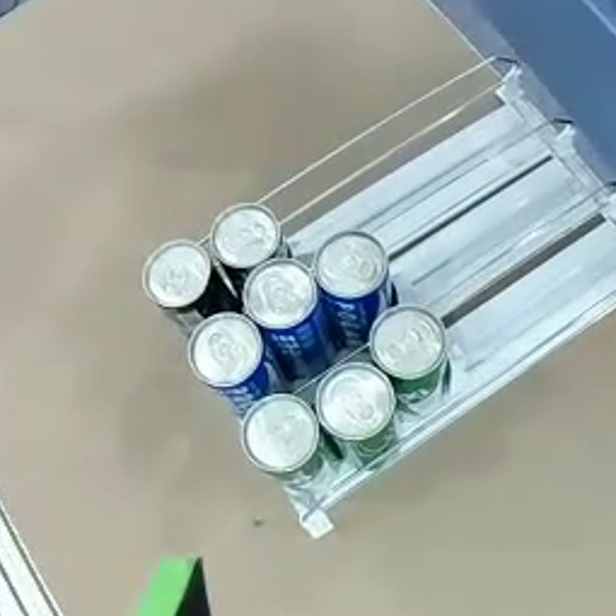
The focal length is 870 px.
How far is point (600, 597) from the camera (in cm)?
65.9
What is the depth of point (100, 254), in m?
0.75
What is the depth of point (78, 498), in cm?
68.8
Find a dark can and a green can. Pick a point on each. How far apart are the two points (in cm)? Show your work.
Dark can: pixel (351, 262), depth ≈ 59.4 cm
Green can: pixel (407, 334), depth ≈ 57.7 cm
Gap across the image ≈ 6.3 cm
Depth gap = 59.4 − 57.7 = 1.7 cm
Total distance = √(gap across the image² + depth gap²) = √(6.3² + 1.7²) = 6.5 cm
